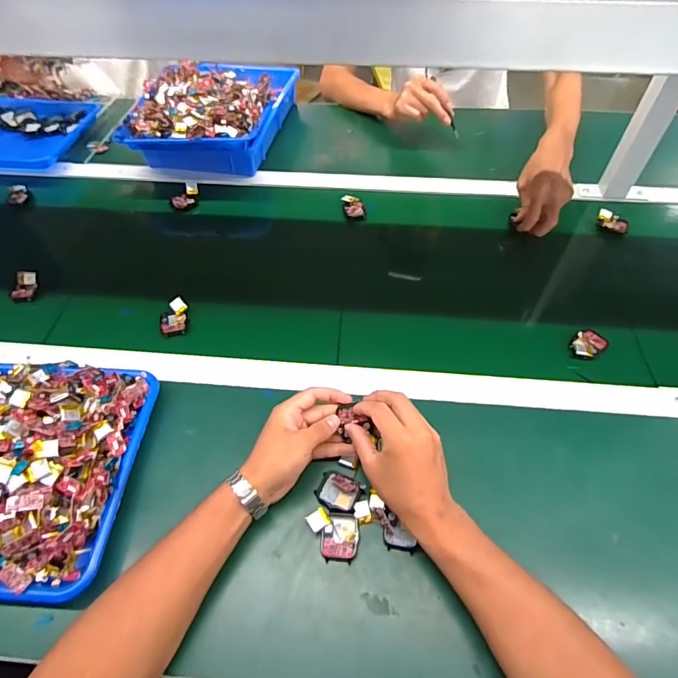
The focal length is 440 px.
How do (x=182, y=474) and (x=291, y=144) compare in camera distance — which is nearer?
(x=182, y=474)

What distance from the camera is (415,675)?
38.0cm

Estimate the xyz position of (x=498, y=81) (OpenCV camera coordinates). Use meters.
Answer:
(0.369, -0.595, 1.023)

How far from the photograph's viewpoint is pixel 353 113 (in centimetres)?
98.7

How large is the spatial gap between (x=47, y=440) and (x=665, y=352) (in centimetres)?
74.0

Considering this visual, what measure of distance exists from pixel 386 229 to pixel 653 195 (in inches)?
20.97

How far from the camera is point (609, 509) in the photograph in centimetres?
47.0

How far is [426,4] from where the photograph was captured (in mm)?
273

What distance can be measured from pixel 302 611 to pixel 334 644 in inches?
1.57

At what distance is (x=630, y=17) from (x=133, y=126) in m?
0.728

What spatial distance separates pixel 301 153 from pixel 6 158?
22.25 inches

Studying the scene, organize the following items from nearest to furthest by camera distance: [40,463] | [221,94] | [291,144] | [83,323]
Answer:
[40,463]
[83,323]
[221,94]
[291,144]

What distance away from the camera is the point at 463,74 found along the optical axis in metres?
1.009

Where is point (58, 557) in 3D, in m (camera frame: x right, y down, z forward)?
(-0.267, 0.208, 0.421)

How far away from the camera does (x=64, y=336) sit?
2.018 feet

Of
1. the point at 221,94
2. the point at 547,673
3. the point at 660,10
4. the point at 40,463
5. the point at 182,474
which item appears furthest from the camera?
the point at 221,94

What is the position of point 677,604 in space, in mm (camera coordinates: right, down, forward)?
(317, 248, 414)

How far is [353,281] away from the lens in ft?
3.579

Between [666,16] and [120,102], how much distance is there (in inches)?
42.11

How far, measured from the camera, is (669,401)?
536mm

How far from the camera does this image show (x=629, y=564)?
1.429 feet

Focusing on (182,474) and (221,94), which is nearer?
(182,474)

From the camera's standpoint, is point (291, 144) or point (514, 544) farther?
point (291, 144)
